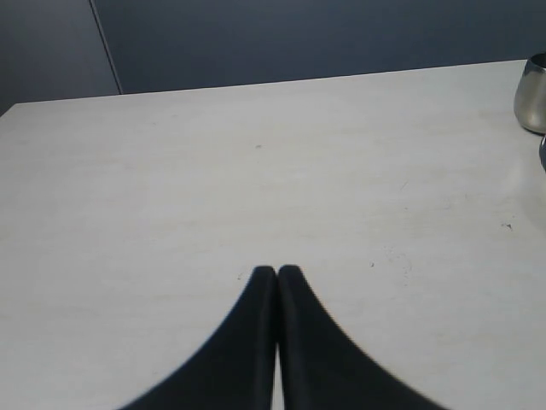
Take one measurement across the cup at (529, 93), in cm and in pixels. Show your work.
Actual size ≈ 8.5 cm
Endpoints: (529, 58), (529, 131)
Apparent size = 131 − 58 = 73 px
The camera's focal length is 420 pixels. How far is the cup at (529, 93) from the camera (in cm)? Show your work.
Distance = focal length × actual size / apparent size = 420 × 8.5 / 73 = 48.9 cm
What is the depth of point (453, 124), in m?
0.541
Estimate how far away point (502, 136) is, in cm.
50.7
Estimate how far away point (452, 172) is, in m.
0.455
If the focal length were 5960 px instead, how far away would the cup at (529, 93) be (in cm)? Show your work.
Distance = focal length × actual size / apparent size = 5960 × 8.5 / 73 = 694.0 cm
